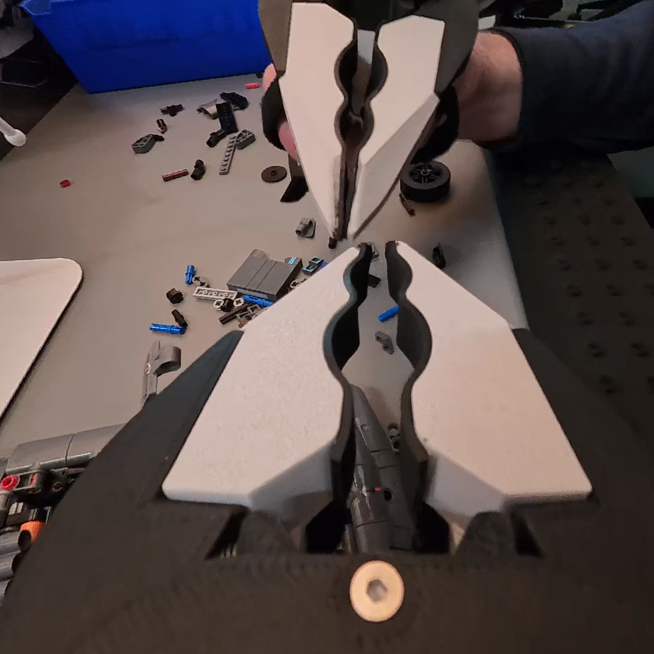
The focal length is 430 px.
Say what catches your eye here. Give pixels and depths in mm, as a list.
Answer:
- black perforated mat [617,306]: 235 mm
- black wheel [425,175]: 347 mm

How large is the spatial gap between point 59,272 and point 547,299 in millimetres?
361

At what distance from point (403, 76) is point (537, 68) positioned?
18.3 centimetres

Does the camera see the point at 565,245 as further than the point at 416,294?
Yes

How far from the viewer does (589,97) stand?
0.281 meters

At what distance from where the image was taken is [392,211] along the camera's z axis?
34.7 centimetres

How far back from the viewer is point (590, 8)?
78.90 inches

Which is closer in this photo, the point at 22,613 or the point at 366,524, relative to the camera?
the point at 22,613

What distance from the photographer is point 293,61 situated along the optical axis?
0.156 m

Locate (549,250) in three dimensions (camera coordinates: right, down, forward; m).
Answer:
(0.151, -0.052, 0.269)

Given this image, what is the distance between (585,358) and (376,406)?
0.119 metres

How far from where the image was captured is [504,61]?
258 mm

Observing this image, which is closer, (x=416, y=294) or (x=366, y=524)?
(x=416, y=294)

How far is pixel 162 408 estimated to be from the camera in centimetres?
8.3

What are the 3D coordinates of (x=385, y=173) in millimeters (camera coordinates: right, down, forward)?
(22, -54, 144)

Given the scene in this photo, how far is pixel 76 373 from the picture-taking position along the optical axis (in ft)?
1.003

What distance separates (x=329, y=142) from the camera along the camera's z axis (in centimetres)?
14.3

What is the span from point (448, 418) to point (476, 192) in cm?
32.0
